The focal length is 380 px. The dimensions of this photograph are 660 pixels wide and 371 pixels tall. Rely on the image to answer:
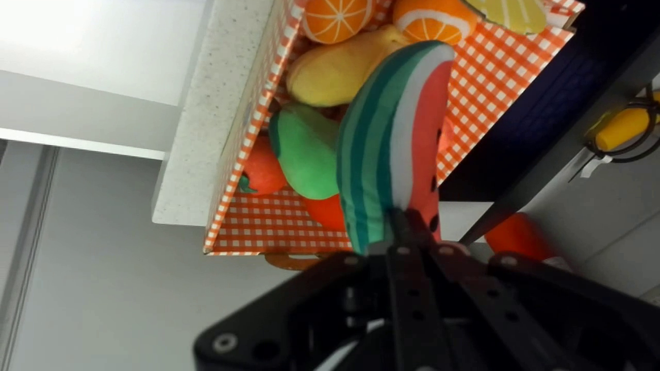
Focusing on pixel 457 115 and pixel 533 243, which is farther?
pixel 533 243

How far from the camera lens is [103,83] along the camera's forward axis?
450 millimetres

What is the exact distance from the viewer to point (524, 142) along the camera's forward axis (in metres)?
0.471

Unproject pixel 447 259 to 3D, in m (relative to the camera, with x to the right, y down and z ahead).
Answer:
(0.037, 0.024, 0.122)

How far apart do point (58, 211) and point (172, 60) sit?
0.226 m

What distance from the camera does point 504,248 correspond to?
63.6 centimetres

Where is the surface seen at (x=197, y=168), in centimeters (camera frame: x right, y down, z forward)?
(-13.2, -1.7, 37.1)

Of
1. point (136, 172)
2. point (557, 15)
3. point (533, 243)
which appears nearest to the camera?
point (557, 15)

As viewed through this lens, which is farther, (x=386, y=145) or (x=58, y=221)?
(x=58, y=221)

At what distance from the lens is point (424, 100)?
16.5cm

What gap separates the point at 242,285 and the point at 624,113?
530 millimetres

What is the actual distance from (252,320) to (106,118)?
16.83 inches

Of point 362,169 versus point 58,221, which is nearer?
point 362,169

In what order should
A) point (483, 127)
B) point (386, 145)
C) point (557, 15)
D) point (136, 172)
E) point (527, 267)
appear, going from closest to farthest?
point (527, 267)
point (386, 145)
point (557, 15)
point (483, 127)
point (136, 172)

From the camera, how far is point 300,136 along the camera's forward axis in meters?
0.266

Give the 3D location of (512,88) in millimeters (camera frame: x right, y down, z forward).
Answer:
(131, -71, 274)

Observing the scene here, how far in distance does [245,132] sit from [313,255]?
16.6 centimetres

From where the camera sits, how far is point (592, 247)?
0.574 meters

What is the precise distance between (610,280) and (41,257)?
733 millimetres

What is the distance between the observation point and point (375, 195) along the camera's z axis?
0.164 m

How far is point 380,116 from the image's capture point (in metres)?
0.161

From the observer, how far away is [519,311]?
91 mm
